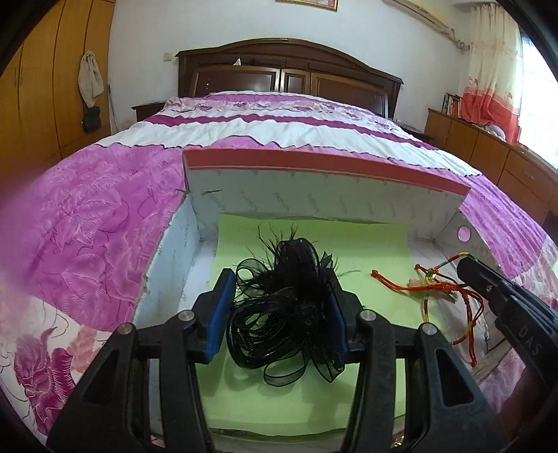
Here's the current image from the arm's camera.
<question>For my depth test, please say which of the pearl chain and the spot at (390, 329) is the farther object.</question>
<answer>I don't see the pearl chain anywhere in the frame.</answer>
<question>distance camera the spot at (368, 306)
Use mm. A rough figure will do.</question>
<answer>Approx. 143mm.</answer>
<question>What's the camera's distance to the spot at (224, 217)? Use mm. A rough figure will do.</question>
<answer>Approx. 176mm.</answer>
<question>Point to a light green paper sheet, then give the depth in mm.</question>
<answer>(376, 244), 188mm</answer>
